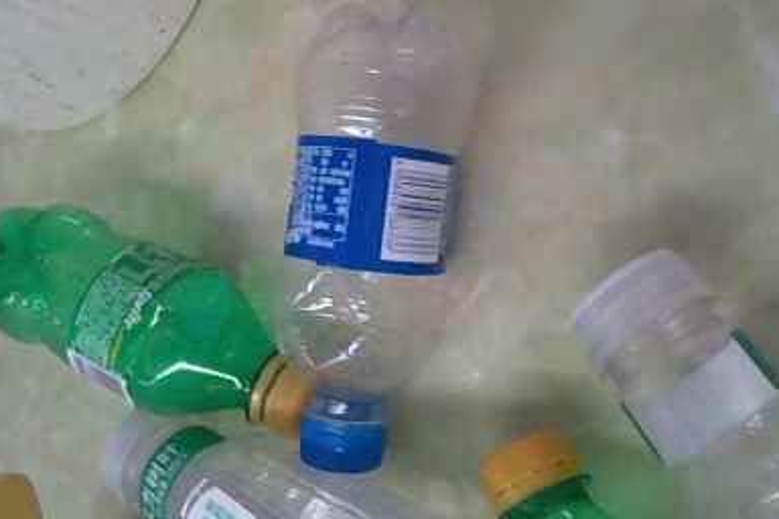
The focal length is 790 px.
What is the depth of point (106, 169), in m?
0.404
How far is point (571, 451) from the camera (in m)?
0.241
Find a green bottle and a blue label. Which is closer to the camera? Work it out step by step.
Green bottle: at (145, 321), depth ≈ 29.3 cm
Blue label: at (370, 203), depth ≈ 25.3 cm
Compare the depths: 25.3 < 29.3
Answer: blue label
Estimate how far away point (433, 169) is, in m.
0.261
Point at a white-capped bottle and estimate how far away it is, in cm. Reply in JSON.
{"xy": [753, 457], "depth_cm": 19.0}
